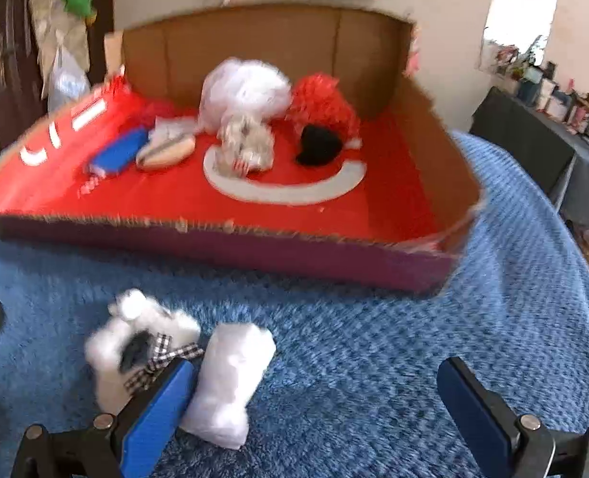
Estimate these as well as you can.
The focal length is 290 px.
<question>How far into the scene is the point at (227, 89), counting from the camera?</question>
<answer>Looks like 24.3 cm.</answer>
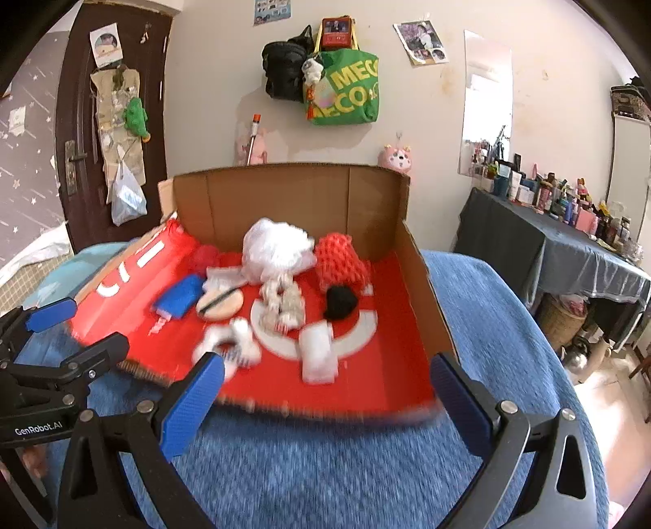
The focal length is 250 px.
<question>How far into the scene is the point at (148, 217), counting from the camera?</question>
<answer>Looks like 120.4 cm.</answer>
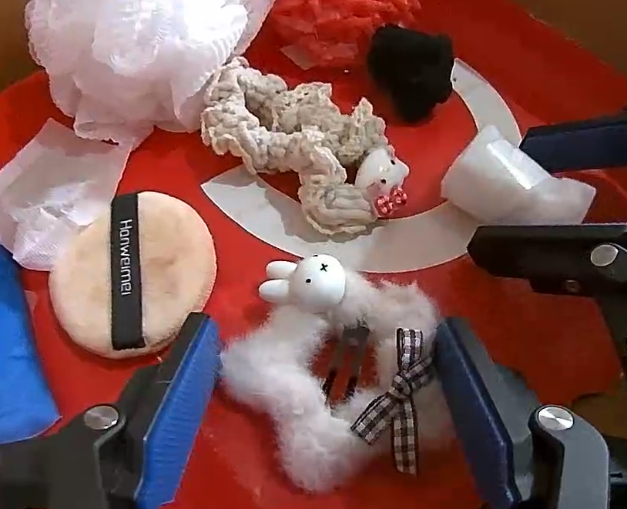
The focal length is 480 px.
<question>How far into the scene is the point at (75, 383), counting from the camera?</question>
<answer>Looks like 12.5 cm.</answer>
